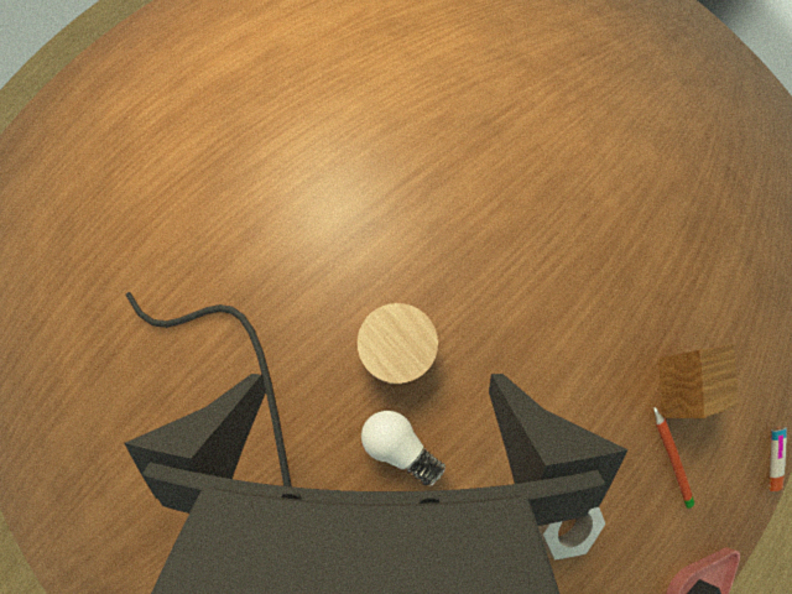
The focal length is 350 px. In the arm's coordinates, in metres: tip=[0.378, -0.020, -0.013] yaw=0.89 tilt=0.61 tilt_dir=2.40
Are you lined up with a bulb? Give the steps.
Bulb: at (400, 447)
Going straight down, the gripper lands at: (377, 387)
Gap right in the picture ≈ 0.012 m
Gap up in the picture ≈ -0.032 m
Picture right, in the arm's axes = (cos(yaw), sin(yaw)) = (cos(0.89), sin(0.89)) = (0.629, 0.777)
Picture up, in the arm's axes = (-sin(yaw), cos(yaw)) = (-0.777, 0.629)
Move = gap right × picture right + gap up × picture up = 0.012 × (0.629, 0.777) + (-0.032) × (-0.777, 0.629) = (0.032, -0.011) m
Target = tip + move = (0.378, -0.020) + (0.032, -0.011) = (0.410, -0.031) m
Distance to move = √(0.032² + (-0.011)²) = 0.034 m
Lined up (within 0.02 m)? 0.034 ≥ 0.02, so no
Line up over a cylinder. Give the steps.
Cylinder: at (397, 343)
Going straight down, the gripper lands at: (377, 387)
Gap right in the picture ≈ 0.012 m
Gap up in the picture ≈ 0.022 m
Picture right, in the arm's axes = (cos(yaw), sin(yaw)) = (cos(0.89), sin(0.89)) = (0.629, 0.777)
Picture up, in the arm's axes = (-sin(yaw), cos(yaw)) = (-0.777, 0.629)
Move = gap right × picture right + gap up × picture up = 0.012 × (0.629, 0.777) + 0.022 × (-0.777, 0.629) = (-0.010, 0.023) m
Target = tip + move = (0.378, -0.020) + (-0.010, 0.023) = (0.368, 0.003) m
Distance to move = √((-0.010)² + 0.023²) = 0.025 m
Lined up before the move (within 0.02 m)? 0.025 ≥ 0.02, so no
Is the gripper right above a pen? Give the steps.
Pen: at (675, 459)
Going straight down, the gripper lands at: (377, 387)
Gap right in the picture ≈ 0.212 m
Gap up in the picture ≈ -0.071 m
Picture right, in the arm's axes = (cos(yaw), sin(yaw)) = (cos(0.89), sin(0.89)) = (0.629, 0.777)
Picture up, in the arm's axes = (-sin(yaw), cos(yaw)) = (-0.777, 0.629)
Move = gap right × picture right + gap up × picture up = 0.212 × (0.629, 0.777) + (-0.071) × (-0.777, 0.629) = (0.189, 0.120) m
Target = tip + move = (0.378, -0.020) + (0.189, 0.120) = (0.567, 0.100) m
Distance to move = √(0.189² + 0.120²) = 0.224 m
Lined up (within 0.02 m)? 0.224 ≥ 0.02, so no
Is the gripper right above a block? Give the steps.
Block: at (698, 383)
Going straight down, the gripper lands at: (377, 387)
Gap right in the picture ≈ 0.203 m
Gap up in the picture ≈ -0.014 m
Picture right, in the arm's axes = (cos(yaw), sin(yaw)) = (cos(0.89), sin(0.89)) = (0.629, 0.777)
Picture up, in the arm's axes = (-sin(yaw), cos(yaw)) = (-0.777, 0.629)
Move = gap right × picture right + gap up × picture up = 0.203 × (0.629, 0.777) + (-0.014) × (-0.777, 0.629) = (0.139, 0.149) m
Target = tip + move = (0.378, -0.020) + (0.139, 0.149) = (0.517, 0.129) m
Distance to move = √(0.139² + 0.149²) = 0.204 m
Lined up (within 0.02 m)? 0.204 ≥ 0.02, so no
